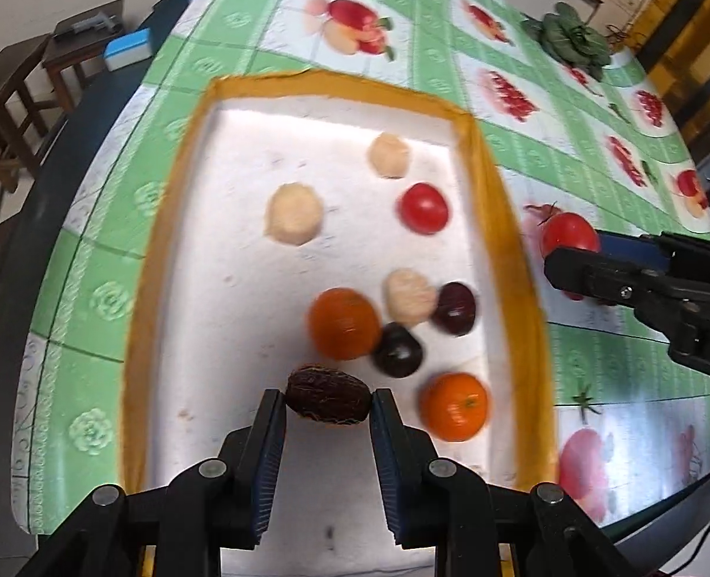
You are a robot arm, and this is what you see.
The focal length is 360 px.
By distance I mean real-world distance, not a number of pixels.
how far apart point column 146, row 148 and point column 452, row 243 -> 0.208 meters
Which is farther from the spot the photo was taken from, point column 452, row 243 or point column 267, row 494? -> point column 452, row 243
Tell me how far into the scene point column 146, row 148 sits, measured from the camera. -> 0.190 meters
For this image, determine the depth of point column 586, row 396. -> 0.217 meters
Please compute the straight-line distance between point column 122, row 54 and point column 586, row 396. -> 0.463 meters
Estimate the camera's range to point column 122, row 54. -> 0.217 meters
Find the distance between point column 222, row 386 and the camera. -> 0.162 meters
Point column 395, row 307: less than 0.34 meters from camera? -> yes
